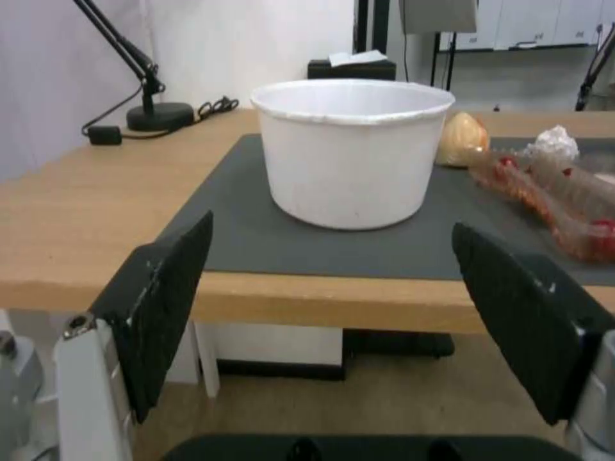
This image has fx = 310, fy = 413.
Estimate the true distance between the surface at column 588, row 75 and the surface at column 95, row 186. Give it in inches. Roughly is fine. Number only. 101
The surface at column 170, row 160 is how far from the camera in inches? Roughly is fine. Number only. 20
Quick one: depth of the surface at column 580, row 46 in inches? Roughly is fine. Number only. 101
